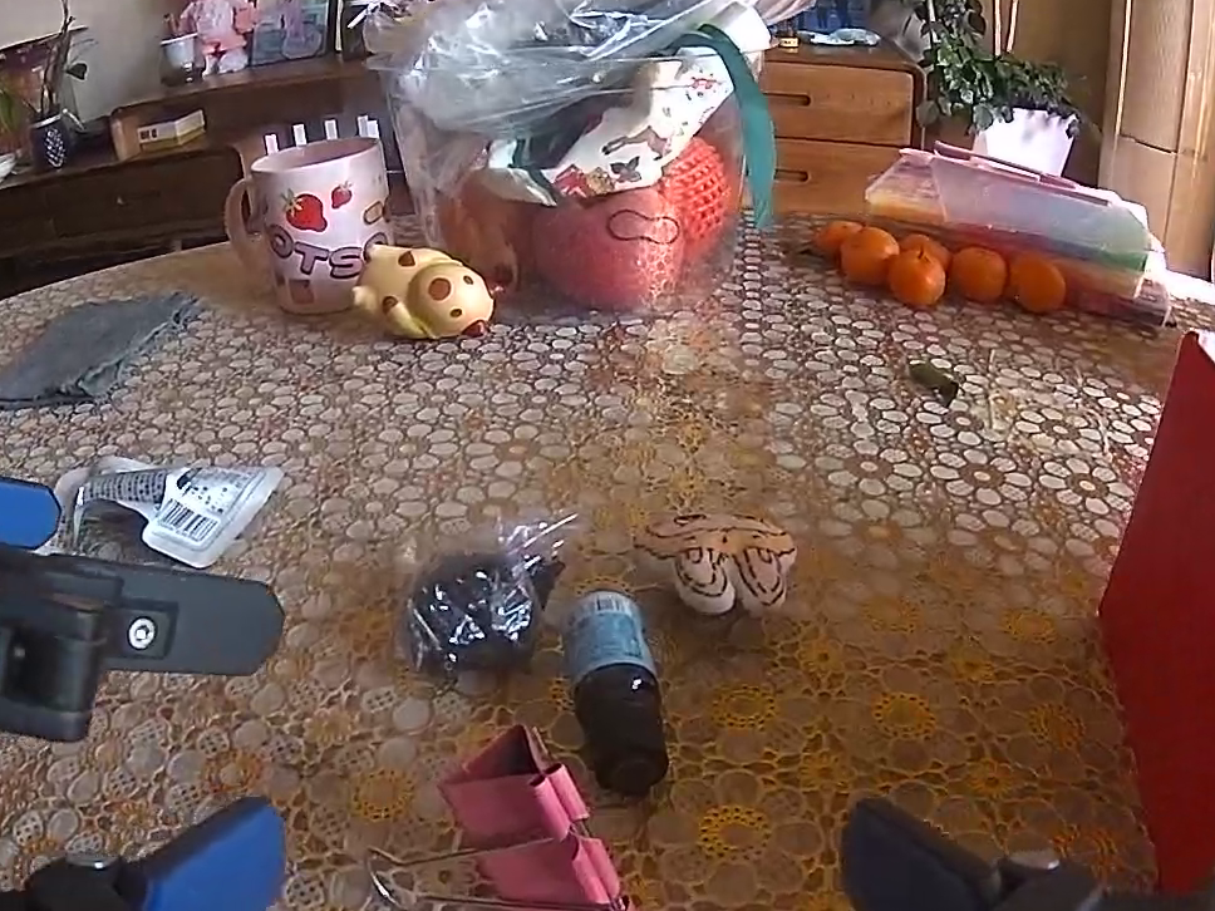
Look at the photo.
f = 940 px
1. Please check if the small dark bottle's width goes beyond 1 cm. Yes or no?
Yes.
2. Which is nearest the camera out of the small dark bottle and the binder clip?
binder clip
